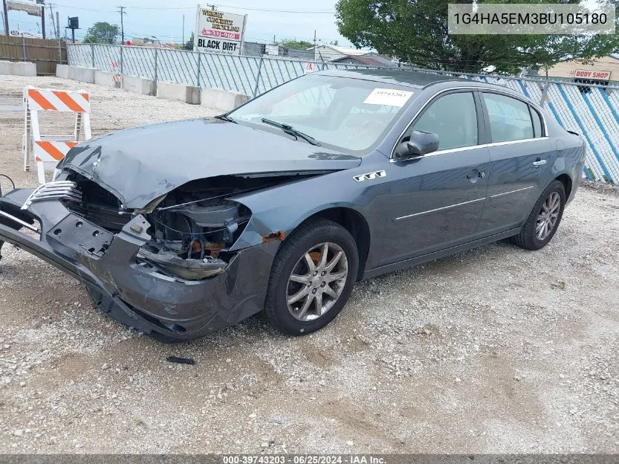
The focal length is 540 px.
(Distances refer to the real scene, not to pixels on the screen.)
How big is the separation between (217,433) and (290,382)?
0.60m

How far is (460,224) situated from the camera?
455 cm

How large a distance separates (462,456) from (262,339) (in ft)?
4.72

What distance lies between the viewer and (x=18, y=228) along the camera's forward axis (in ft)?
11.9

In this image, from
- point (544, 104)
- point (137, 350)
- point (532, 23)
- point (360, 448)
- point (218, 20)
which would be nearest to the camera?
point (360, 448)

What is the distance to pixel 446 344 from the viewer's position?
12.6 ft

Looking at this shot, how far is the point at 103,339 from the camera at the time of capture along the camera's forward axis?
134 inches

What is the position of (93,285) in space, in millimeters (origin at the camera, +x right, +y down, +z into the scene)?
(-1253, 308, 3116)

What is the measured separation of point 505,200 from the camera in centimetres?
495

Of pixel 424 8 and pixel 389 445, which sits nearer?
pixel 389 445

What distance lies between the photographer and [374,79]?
14.9ft

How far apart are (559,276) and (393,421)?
124 inches

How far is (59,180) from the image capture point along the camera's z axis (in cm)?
375

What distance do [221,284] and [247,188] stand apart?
0.63 meters

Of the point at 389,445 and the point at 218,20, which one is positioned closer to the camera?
the point at 389,445

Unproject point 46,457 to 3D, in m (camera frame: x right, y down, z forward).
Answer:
(-1.21, 1.03, 2.46)

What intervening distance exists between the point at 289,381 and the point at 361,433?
0.57m

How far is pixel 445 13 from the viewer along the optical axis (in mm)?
17054

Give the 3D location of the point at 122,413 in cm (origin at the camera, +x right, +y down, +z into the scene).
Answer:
(-98, 95, 281)

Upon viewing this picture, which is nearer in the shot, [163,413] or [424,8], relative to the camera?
[163,413]

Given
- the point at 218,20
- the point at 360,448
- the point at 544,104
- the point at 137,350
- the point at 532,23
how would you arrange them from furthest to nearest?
the point at 218,20 → the point at 532,23 → the point at 544,104 → the point at 137,350 → the point at 360,448

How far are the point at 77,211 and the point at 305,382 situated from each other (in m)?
1.88

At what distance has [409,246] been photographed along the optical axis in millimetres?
4194
